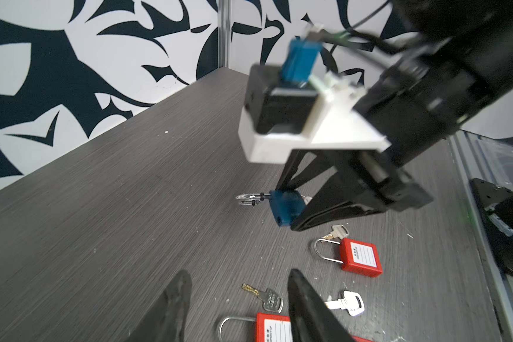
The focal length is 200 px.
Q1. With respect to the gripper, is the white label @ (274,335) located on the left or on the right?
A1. right

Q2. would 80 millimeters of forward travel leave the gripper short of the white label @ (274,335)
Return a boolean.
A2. false

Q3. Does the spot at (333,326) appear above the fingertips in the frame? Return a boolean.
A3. false

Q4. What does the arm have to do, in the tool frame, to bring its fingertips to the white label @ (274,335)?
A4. 41 millimeters right / 156 millimeters down / 52 millimeters forward

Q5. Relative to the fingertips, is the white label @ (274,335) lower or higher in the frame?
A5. lower

